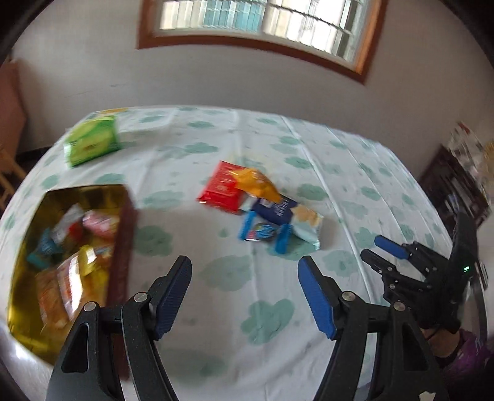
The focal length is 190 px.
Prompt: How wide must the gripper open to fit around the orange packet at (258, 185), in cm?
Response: 3.6

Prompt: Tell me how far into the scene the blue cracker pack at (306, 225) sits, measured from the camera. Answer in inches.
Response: 10.3

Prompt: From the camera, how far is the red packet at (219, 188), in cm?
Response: 28.6

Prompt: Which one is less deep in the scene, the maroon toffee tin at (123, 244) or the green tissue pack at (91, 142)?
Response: maroon toffee tin

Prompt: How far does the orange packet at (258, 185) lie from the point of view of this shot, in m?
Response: 0.268

